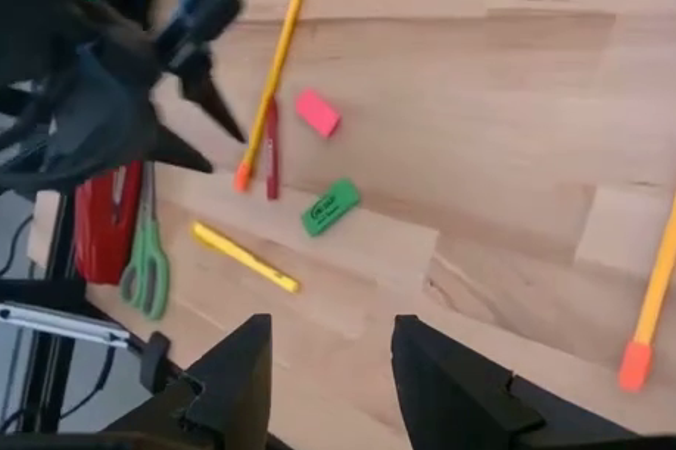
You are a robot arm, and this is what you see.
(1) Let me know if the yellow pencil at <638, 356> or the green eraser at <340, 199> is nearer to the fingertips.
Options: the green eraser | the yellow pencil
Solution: the yellow pencil
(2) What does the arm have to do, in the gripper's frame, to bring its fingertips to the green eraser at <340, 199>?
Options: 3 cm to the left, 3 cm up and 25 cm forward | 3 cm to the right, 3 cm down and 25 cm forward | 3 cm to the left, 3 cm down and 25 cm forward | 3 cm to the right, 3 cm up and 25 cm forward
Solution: 3 cm to the right, 3 cm down and 25 cm forward
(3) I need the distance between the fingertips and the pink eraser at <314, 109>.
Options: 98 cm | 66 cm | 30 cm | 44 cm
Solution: 30 cm
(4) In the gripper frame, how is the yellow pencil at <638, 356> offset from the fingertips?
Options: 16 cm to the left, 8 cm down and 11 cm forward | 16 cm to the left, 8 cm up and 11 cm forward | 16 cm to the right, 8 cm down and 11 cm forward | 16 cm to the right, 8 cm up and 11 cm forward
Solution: 16 cm to the right, 8 cm down and 11 cm forward
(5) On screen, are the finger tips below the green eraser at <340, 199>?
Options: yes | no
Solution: yes
